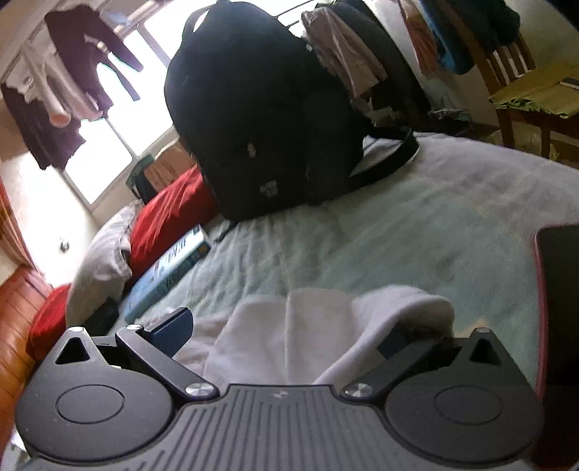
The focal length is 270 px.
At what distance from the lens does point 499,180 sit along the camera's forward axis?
7.86 inches

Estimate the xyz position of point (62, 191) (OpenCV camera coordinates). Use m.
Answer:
(-2.314, -0.488, 2.004)

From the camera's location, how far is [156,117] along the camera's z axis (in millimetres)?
2129

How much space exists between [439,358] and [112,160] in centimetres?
289.3

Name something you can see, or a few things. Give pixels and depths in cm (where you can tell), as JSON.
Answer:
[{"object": "wooden chair", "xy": [521, 90]}, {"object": "big green bed", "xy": [417, 232], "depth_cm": 21.9}, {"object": "bright window", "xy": [108, 152]}]

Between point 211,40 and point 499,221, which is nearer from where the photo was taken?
point 499,221

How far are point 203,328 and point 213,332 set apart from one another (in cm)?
1.7

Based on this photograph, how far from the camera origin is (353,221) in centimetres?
29.6

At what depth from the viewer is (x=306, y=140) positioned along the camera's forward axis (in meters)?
0.395

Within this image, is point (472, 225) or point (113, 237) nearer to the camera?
point (472, 225)

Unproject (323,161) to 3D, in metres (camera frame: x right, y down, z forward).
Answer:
(0.053, -0.114, 0.401)

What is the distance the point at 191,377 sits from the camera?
59 mm

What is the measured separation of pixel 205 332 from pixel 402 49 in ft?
6.347

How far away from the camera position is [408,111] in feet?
5.026

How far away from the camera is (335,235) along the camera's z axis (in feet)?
0.971

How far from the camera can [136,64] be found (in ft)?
4.249

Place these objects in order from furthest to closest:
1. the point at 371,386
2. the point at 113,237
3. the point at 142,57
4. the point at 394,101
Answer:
the point at 142,57 → the point at 394,101 → the point at 113,237 → the point at 371,386

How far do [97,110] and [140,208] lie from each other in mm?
1035
